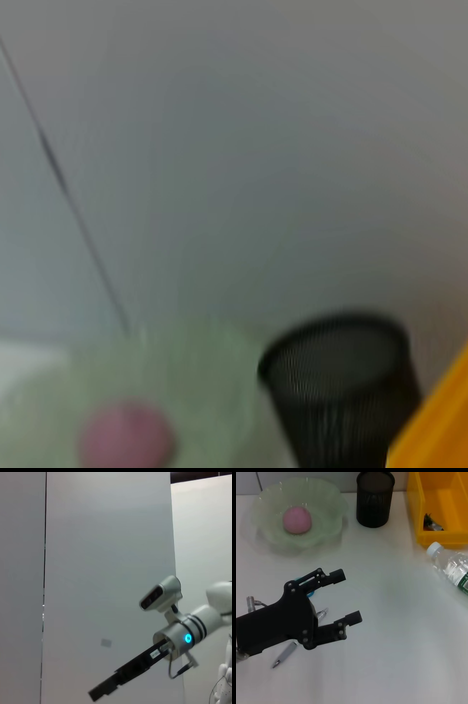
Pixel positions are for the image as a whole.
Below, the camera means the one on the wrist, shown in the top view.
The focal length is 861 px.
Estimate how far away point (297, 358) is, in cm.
47.9
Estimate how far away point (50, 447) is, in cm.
62.2
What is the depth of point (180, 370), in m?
0.65
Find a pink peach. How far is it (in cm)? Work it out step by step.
Position in the image: (126, 447)
Opposite edges: (81, 461), (171, 431)
Span in the image = sqrt((171 - 81)^2 + (461 - 431)^2) = 95 px
Actual span ≈ 6.2 cm
Depth = focal length * actual span / span in the image = 861 * 6.2 / 95 = 56.2 cm
